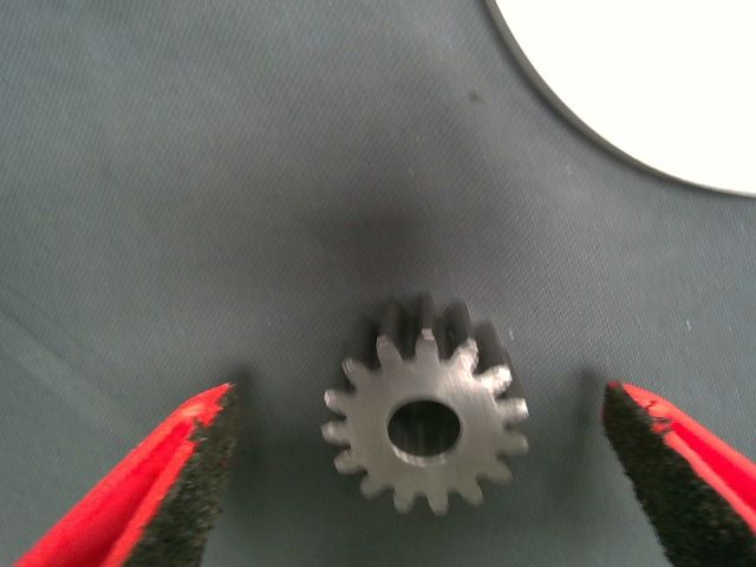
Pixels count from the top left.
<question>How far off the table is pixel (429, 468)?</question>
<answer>0.023 metres</answer>
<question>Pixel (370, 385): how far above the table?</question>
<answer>0.022 metres</answer>
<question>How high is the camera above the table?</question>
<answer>0.101 metres</answer>
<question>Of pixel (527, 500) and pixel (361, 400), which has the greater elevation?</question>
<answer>Pixel (361, 400)</answer>
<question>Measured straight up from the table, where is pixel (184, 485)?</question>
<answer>0.047 metres</answer>
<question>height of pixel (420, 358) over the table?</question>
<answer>0.022 metres</answer>
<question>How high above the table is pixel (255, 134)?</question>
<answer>0.000 metres</answer>
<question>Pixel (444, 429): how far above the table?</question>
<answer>0.018 metres</answer>
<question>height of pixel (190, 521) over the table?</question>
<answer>0.047 metres</answer>
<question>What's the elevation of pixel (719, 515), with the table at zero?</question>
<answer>0.047 metres</answer>
